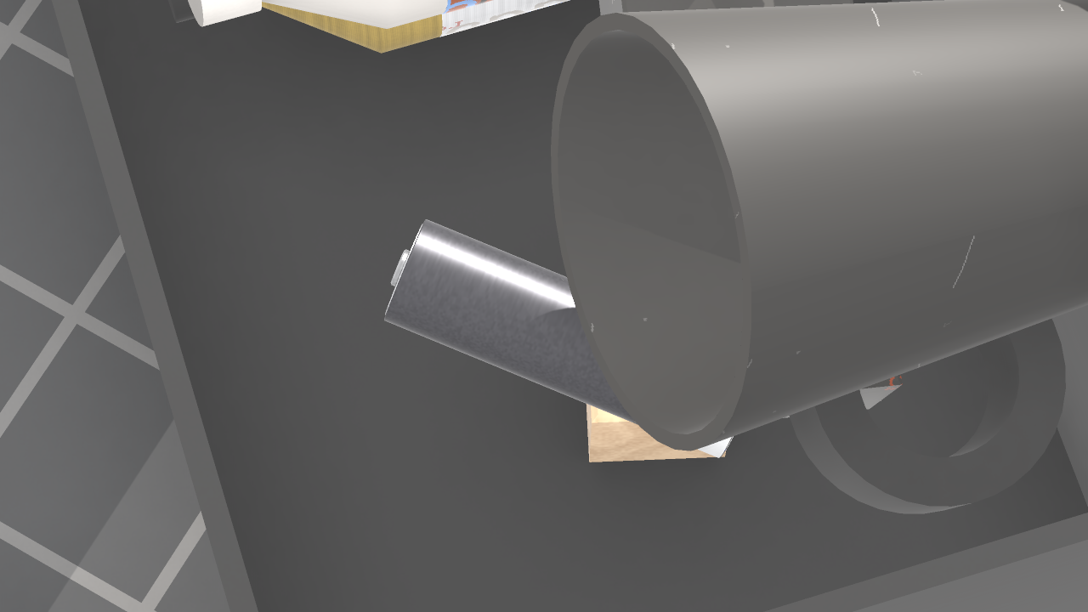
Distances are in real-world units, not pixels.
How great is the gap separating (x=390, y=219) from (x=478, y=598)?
96mm

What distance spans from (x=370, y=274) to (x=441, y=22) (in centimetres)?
6.3

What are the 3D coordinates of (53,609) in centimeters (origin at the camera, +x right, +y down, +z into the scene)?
(-11.3, 7.0, 78.1)

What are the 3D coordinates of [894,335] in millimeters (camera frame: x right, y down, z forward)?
(61, 5, 588)

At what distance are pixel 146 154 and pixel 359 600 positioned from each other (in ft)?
0.404

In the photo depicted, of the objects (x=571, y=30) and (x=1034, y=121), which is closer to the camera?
(x=1034, y=121)

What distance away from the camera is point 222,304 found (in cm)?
80.4

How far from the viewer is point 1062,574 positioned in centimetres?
57.7

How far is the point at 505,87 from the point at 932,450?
0.446ft

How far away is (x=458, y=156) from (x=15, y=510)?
135 millimetres

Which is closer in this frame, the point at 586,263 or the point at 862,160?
the point at 862,160

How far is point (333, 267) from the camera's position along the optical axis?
808 mm

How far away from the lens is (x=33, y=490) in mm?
791

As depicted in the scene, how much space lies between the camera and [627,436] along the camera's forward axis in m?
0.773

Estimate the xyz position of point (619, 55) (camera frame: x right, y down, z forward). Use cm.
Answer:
(1.4, -4.5, 61.3)

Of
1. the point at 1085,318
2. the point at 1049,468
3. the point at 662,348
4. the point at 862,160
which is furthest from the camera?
the point at 1049,468

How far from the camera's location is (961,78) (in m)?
0.591

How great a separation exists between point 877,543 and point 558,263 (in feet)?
0.331

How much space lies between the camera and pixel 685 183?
63.7 cm

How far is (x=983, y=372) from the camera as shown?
79.9 centimetres

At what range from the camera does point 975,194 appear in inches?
23.06

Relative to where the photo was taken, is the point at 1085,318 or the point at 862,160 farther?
the point at 1085,318

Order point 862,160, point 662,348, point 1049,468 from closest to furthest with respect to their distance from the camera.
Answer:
point 862,160
point 662,348
point 1049,468
